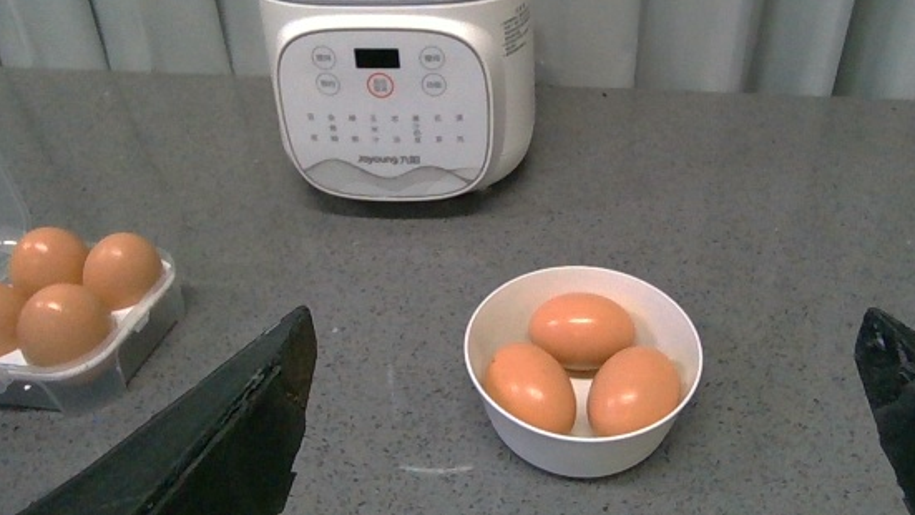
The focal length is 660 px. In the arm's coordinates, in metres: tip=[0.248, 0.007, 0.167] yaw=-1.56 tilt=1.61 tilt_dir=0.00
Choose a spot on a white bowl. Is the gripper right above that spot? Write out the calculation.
White bowl: pixel (585, 447)
Where the gripper would land: below the image
Error right in the image ~ 0.018 m
Error up in the image ~ 0.126 m
Image right, in the arm's axes = (cos(yaw), sin(yaw)) = (cos(-1.56), sin(-1.56)) = (0.011, -1.000)
Image up, in the arm's axes = (-sin(yaw), cos(yaw)) = (1.000, 0.011)
Move = error right * image right + error up * image up = 0.018 * (0.011, -1.000) + 0.126 * (1.000, 0.011) = (0.126, -0.017) m
Goal = tip + move = (0.248, 0.007) + (0.126, -0.017) = (0.374, -0.010) m
Distance to move = sqrt(0.126**2 + (-0.017)**2) = 0.127 m
Lined up (within 0.02 m)? 0.127 >= 0.02, so no
